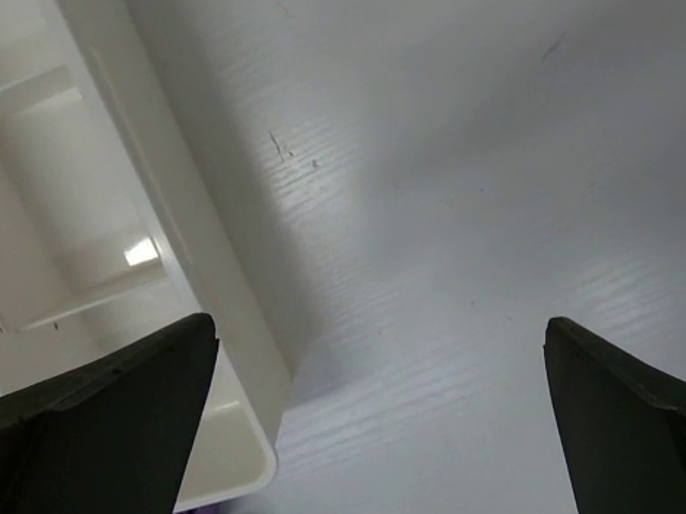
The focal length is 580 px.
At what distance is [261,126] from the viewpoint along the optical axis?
25.0 cm

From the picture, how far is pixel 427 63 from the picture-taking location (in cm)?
23.2

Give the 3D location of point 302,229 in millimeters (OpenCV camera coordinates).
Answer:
(-18, -12, 261)

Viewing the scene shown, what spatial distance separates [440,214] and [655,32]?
0.368 ft

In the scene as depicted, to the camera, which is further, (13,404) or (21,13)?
(21,13)

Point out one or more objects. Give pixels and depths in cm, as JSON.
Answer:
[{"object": "narrow tray", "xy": [138, 201], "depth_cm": 20.4}]

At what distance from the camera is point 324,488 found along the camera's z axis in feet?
0.986

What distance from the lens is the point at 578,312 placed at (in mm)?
252

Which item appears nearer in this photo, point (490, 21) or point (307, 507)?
point (490, 21)

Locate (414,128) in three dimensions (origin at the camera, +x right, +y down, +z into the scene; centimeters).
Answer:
(3.0, -5.4, 24.0)

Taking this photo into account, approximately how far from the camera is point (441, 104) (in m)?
0.235

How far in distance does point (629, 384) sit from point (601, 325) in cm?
17.4

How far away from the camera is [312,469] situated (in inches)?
11.74

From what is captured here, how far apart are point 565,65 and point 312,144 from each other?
10.9cm

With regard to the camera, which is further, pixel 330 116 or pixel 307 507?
pixel 307 507

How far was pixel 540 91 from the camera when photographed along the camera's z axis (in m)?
0.227

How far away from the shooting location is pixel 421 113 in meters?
0.238

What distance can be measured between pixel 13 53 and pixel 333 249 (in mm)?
158
